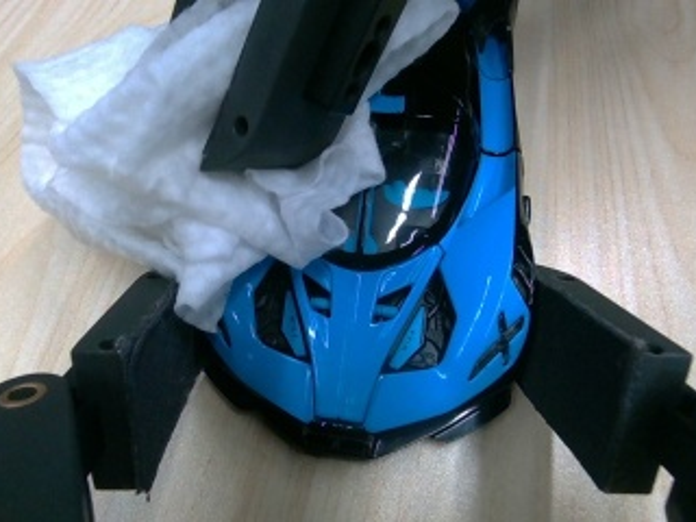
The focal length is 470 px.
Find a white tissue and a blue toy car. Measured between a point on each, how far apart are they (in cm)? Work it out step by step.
White tissue: at (122, 96), depth ≈ 6.3 cm
Blue toy car: at (366, 342), depth ≈ 8.1 cm
Gap in the image plane ≈ 5.0 cm
Depth gap = 8.1 − 6.3 = 1.8 cm
Straight-line distance = √(gap in the image plane² + depth gap²) = √(5.0² + 1.8²) = 5.3 cm
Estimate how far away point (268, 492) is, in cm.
9.7
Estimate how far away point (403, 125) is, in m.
0.092
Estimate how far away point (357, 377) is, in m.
0.080
